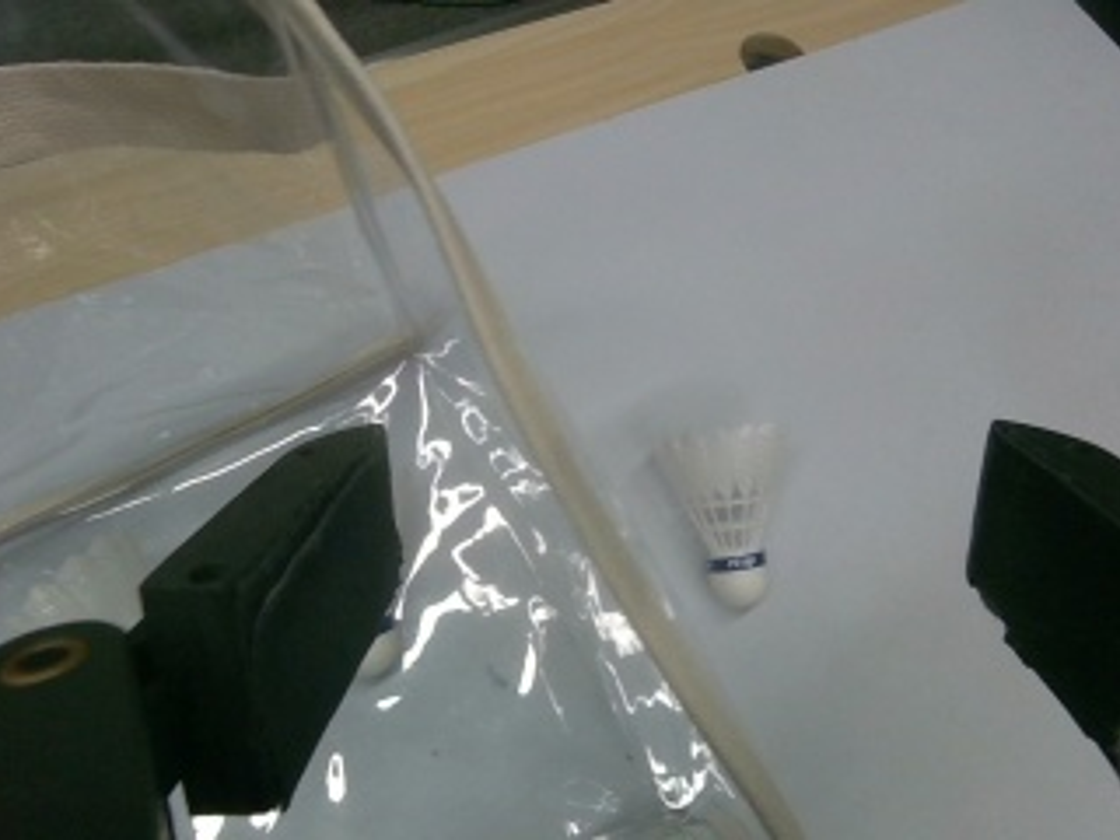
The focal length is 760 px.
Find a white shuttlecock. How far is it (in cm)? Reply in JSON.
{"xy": [719, 463], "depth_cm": 32.1}
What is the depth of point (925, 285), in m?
0.438
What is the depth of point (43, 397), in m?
0.324
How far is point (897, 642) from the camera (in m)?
0.354
